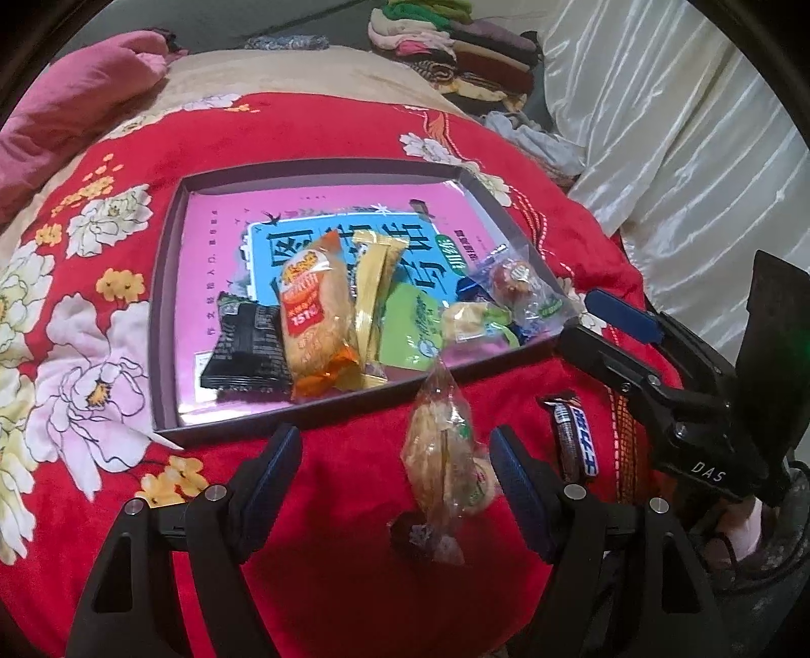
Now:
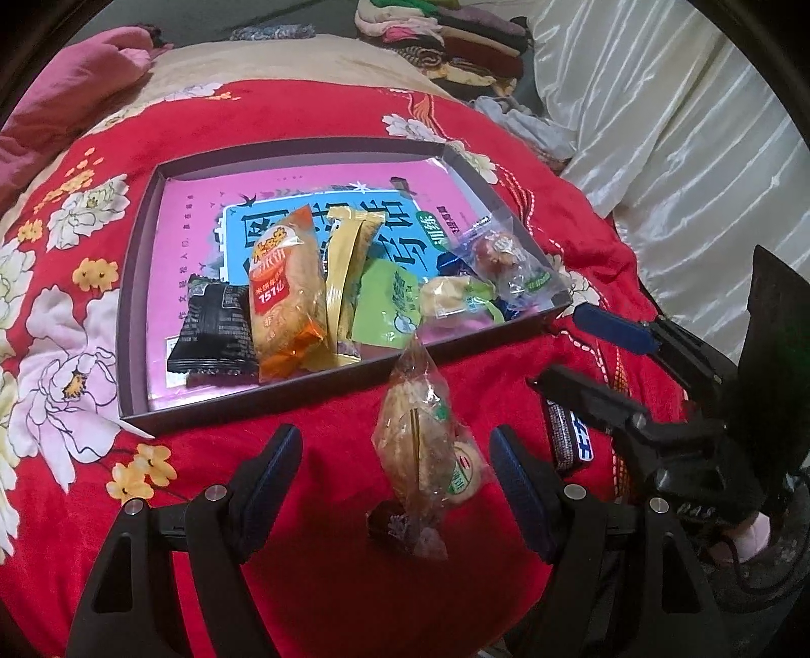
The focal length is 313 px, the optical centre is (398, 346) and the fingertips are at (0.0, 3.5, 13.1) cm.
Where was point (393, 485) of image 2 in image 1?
[417, 497]
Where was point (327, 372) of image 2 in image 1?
[357, 393]
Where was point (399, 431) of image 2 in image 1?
[427, 448]
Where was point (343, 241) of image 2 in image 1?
[371, 267]
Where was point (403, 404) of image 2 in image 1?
[430, 423]
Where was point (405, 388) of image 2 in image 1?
[431, 409]
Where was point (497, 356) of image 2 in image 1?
[512, 378]
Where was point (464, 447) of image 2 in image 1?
[481, 463]
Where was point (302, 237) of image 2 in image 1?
[333, 262]
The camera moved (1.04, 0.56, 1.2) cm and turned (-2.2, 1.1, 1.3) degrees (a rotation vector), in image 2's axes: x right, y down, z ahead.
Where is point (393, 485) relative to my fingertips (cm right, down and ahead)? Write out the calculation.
In image 1: (417, 497)
Lens distortion: too large to triangulate
Depth by eye ≈ 12.8 cm
Right of the camera ≈ -0.2 cm
Down from the camera ≈ 6.1 cm
From the fingertips = (right, down, depth) − fingertips = (-0.2, 6.1, 12.8) − (0.0, 3.5, 13.1) = (-0.2, 2.6, -0.3) cm
Is that point where the fingertips would close? no
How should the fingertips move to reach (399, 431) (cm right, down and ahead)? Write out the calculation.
In image 1: (427, 448)
Lens distortion: small
Without the rotation = (427, 448) rotated by (2.2, -1.1, -1.3) degrees = (423, 434)
Disparity in x = 423 − 399 = 24 px
Pixels from centre = 423 − 398 = 25 px
Depth = (focal length × move right − pixels from centre × move ahead) / disparity = (313 × 1.04 − 25 × 1.2) / 24 = (325.52 − 30) / 24 = 295.52 / 24 = 12.3 cm
Right of the camera = (x − centre x) × depth / focal length = (399 − 398) × 12.3 / 313 = 0.0 cm
Down from the camera = (y − centre y) × depth / focal length = (431 − 346) × 12.3 / 313 = 3.3 cm
From the fingertips = (right, down, depth) − fingertips = (0.0, 3.3, 12.3) − (0.0, 3.5, 13.1) = (0.0, -0.2, -0.8) cm
Is that point where the fingertips would close? yes
